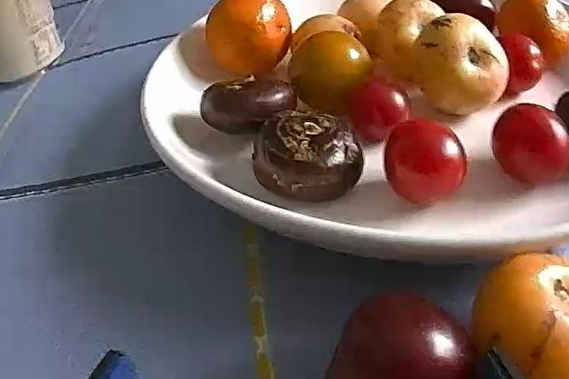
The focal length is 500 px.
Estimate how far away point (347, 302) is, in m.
0.165
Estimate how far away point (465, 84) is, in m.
0.199
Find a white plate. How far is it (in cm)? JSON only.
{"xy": [491, 217], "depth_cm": 17.2}
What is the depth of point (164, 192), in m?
0.213
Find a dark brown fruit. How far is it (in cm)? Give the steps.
Position in the image: (307, 156)
Edge pixels: (253, 156), (362, 156)
Apparent size = 362 − 253 = 109 px
True size ≈ 4.0 cm
Depth = focal length × true size ÷ apparent size = 500 × 4.0 ÷ 109 = 18.3 cm
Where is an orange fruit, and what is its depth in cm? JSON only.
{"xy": [249, 28], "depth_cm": 23.6}
